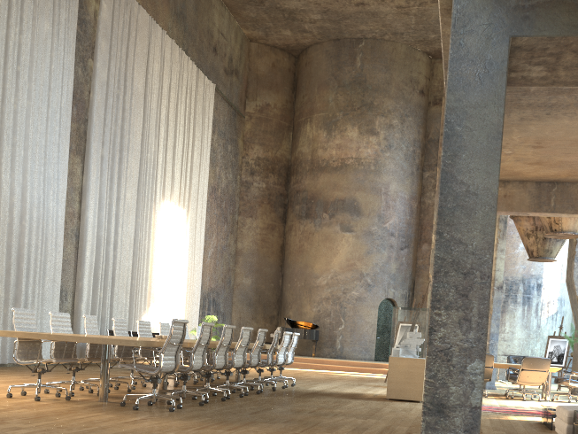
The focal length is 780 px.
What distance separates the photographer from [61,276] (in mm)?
16584

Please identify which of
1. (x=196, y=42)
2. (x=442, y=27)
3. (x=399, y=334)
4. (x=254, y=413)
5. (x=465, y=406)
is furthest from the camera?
(x=399, y=334)

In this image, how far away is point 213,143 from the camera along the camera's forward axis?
85.7ft

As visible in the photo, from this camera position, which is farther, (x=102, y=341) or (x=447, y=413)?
(x=102, y=341)

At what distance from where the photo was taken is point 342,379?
61.5ft

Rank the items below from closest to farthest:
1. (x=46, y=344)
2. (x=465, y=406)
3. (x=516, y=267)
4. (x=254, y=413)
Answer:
(x=465, y=406) < (x=254, y=413) < (x=46, y=344) < (x=516, y=267)

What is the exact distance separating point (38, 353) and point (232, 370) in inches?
419

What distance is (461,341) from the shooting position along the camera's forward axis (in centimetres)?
585

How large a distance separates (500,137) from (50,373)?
9.96 metres

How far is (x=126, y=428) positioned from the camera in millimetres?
6662

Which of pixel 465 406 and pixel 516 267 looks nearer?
pixel 465 406

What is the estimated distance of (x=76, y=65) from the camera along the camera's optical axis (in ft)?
56.9

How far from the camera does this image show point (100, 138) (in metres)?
18.0

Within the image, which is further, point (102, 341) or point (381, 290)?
point (381, 290)

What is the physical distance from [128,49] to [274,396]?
10793mm

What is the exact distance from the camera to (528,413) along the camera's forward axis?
1161cm

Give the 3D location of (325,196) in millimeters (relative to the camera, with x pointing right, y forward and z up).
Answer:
(1291, 28212, 702)

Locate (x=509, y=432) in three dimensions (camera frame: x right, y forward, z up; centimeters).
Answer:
(251, 852, -242)

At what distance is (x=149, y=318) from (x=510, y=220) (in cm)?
1293

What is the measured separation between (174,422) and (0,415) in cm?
159

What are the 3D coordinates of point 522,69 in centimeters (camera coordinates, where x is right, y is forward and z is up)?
(195, 679, 120)

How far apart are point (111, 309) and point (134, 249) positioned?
1.95 metres

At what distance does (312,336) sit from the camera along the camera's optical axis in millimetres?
26060
